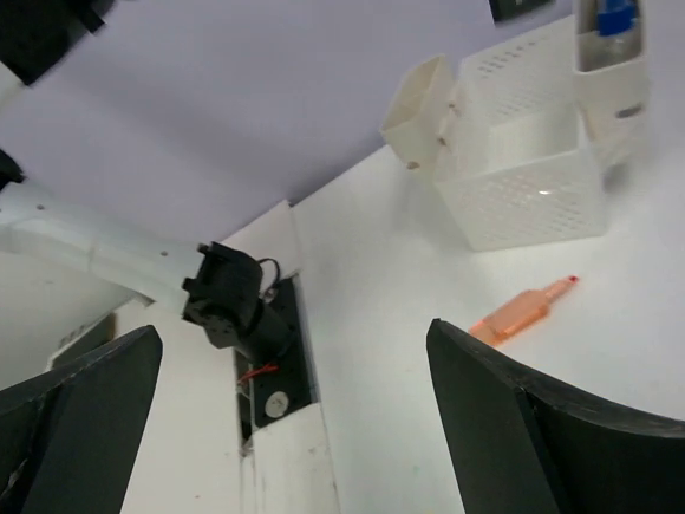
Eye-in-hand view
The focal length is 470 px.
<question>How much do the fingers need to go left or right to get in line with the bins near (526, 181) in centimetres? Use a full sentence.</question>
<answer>The left-right offset of the bins near (526, 181) with respect to the end effector is 18 centimeters right.</answer>
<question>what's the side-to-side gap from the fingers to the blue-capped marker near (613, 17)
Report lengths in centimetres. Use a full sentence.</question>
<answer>Centering the tool tip on the blue-capped marker near (613, 17) calls for a sideways translation of 23 centimeters right.</answer>
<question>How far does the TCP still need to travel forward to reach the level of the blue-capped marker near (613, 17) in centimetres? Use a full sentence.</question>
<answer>Counting only the direction the gripper points, the blue-capped marker near (613, 17) is ahead of the jaw tips by 27 centimeters.</answer>
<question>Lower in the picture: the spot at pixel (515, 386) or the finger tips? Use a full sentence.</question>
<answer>The spot at pixel (515, 386) is lower in the picture.</answer>
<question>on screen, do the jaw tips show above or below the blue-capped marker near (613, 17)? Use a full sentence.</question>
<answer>The jaw tips appear below the blue-capped marker near (613, 17) in the image.</answer>
